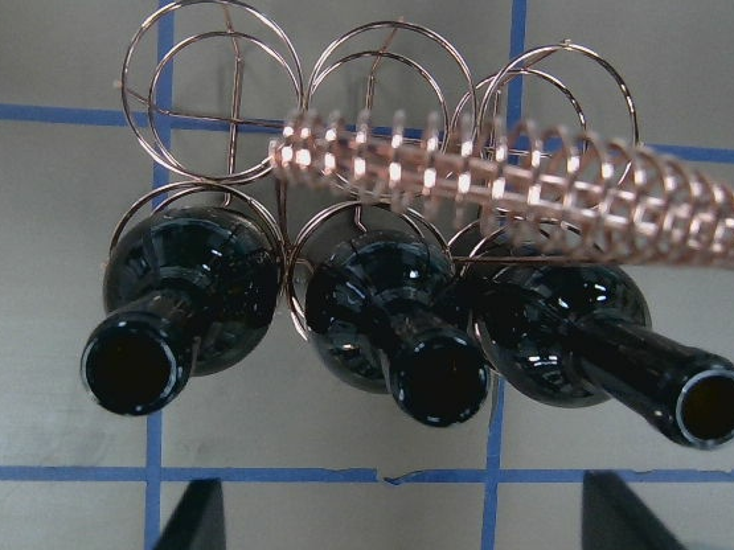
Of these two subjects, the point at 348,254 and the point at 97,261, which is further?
the point at 97,261

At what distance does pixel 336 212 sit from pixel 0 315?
229 mm

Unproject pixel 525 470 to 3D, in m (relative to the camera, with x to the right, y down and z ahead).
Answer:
(0.114, 0.141, 0.446)

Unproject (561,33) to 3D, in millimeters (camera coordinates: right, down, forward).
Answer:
(133, -165, 415)

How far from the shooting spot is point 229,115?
39.7 cm

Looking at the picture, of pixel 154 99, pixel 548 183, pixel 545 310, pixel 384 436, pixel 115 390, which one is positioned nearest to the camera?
pixel 548 183

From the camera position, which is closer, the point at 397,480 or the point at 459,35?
the point at 459,35

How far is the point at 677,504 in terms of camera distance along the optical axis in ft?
1.516

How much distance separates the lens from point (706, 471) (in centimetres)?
46.3

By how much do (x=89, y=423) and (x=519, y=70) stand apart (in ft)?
1.231

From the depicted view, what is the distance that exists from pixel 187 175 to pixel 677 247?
0.317m

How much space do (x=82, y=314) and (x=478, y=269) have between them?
260 millimetres

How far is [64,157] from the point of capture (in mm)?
390

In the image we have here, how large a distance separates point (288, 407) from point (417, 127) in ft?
0.691

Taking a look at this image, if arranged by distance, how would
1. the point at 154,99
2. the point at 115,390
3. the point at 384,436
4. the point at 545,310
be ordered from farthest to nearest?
1. the point at 384,436
2. the point at 154,99
3. the point at 545,310
4. the point at 115,390

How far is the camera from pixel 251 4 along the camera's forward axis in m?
0.392

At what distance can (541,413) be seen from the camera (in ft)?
1.454

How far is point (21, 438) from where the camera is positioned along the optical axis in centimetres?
40.5

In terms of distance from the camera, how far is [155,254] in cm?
23.4

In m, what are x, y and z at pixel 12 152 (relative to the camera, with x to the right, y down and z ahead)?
(-0.227, -0.078, 0.386)

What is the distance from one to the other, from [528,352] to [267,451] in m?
0.225

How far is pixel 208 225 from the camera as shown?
0.241 metres

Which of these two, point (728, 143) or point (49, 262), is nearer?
point (49, 262)
